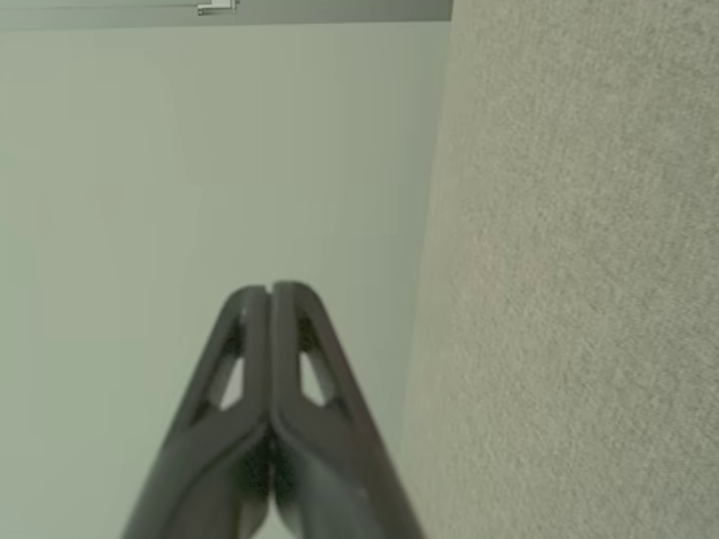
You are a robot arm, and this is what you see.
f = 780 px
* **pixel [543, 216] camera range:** 298mm
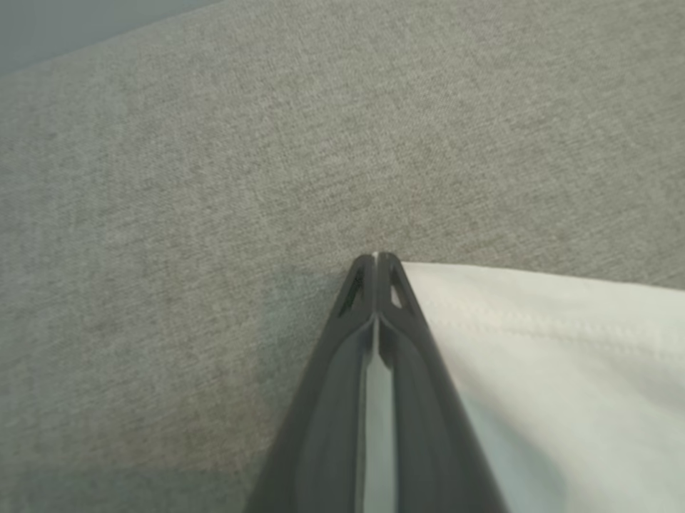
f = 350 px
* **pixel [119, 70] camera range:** 124mm
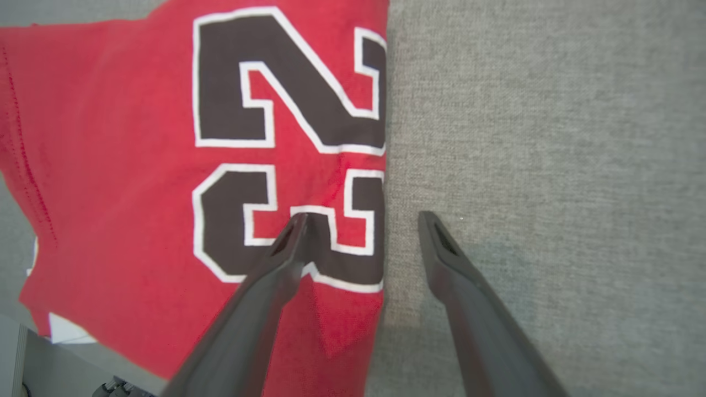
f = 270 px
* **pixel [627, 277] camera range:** 85mm
